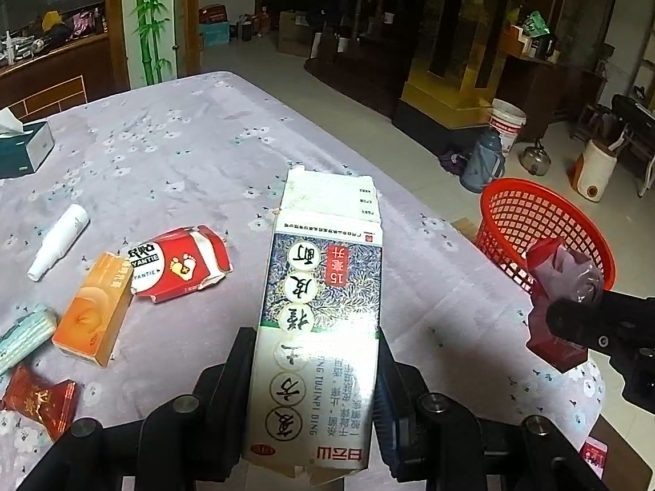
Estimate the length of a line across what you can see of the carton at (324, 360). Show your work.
Physical size ≈ 3.4 cm
Opposite edges: (254, 354), (376, 366)
Size in the image = √((376 - 254)² + (366 - 354)²) = 123 px
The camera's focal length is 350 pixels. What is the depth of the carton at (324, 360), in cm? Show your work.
Depth = focal length · physical size / size in the image = 350 · 3.4 / 123 = 9.7 cm
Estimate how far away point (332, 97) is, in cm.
260.7
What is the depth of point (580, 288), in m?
0.139
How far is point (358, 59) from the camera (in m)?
2.782
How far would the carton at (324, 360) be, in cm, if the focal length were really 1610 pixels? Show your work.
Depth = focal length · physical size / size in the image = 1610 · 3.4 / 123 = 44.5 cm
